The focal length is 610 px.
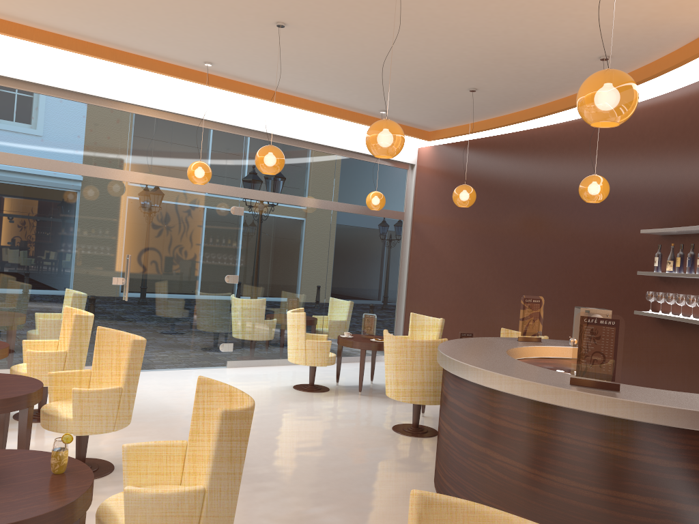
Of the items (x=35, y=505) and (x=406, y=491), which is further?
(x=406, y=491)

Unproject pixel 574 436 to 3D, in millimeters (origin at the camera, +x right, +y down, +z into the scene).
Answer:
(1214, 941, 3268)

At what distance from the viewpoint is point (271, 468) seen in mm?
4819

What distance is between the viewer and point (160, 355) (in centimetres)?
825

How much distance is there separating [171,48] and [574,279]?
18.7ft

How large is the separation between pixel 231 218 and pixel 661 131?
562 cm

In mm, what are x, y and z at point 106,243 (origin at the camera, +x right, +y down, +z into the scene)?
(-3123, -232, 7768)

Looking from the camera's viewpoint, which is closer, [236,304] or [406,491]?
[406,491]

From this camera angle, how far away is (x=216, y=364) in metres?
8.75

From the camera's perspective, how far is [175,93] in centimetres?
811

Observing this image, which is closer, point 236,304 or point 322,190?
point 236,304

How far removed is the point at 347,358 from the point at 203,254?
310 cm

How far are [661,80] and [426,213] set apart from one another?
460 cm

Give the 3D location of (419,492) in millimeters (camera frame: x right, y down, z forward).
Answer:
(210, 692, 1819)

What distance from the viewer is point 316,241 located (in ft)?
31.7

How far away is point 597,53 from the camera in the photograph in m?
6.15

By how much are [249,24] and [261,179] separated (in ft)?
10.4

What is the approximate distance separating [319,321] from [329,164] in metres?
2.52

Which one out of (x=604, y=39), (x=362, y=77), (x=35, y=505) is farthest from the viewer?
(x=362, y=77)

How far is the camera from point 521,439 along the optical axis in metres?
3.48

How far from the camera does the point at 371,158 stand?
10221mm

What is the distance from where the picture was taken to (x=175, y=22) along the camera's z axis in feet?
20.4

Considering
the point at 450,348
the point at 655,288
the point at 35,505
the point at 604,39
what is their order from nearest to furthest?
the point at 35,505 → the point at 450,348 → the point at 604,39 → the point at 655,288
